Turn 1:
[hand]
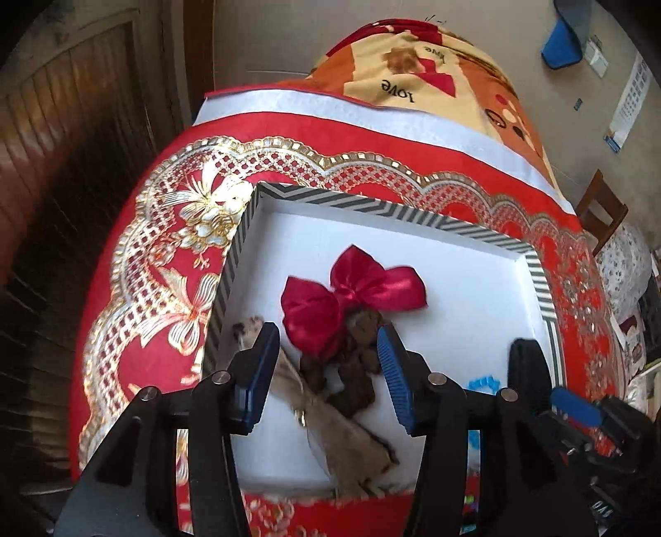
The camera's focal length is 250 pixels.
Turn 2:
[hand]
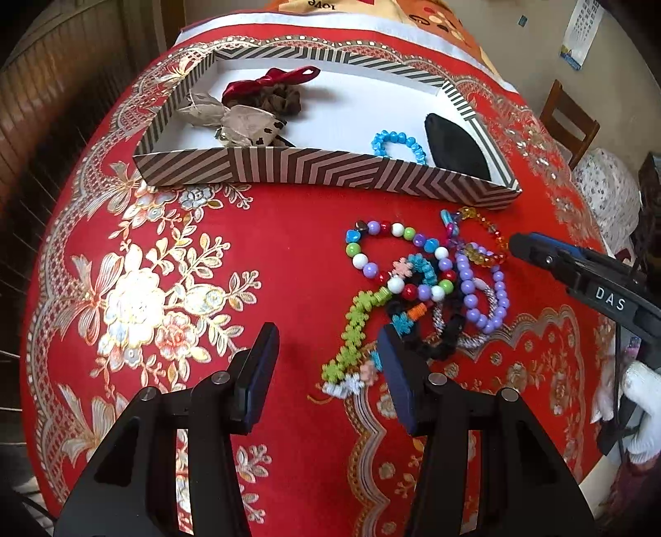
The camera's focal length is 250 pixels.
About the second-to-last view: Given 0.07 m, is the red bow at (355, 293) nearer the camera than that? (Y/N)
N

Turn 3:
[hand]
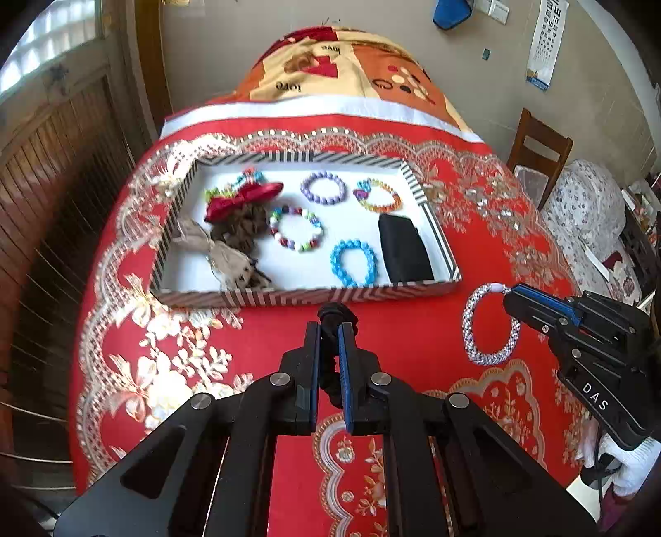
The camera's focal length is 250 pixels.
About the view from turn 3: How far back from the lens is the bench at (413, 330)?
around 0.256 m

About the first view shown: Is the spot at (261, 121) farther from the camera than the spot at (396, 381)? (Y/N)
Y

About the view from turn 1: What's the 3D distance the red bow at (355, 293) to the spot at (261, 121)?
around 0.213 m

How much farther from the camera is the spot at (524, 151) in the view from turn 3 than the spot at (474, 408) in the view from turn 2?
0.644 m

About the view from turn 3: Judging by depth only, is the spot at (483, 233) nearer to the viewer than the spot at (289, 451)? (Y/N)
N

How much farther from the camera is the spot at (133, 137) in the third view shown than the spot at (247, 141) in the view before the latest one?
0.312 m

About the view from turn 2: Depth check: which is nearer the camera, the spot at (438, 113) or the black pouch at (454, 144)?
the black pouch at (454, 144)

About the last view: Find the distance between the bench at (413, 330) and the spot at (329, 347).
around 0.162 m

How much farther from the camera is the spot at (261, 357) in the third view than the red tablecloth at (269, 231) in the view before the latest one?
0.061 m

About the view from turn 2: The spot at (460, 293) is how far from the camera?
around 0.146 m

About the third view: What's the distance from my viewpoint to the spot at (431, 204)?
around 0.375 m

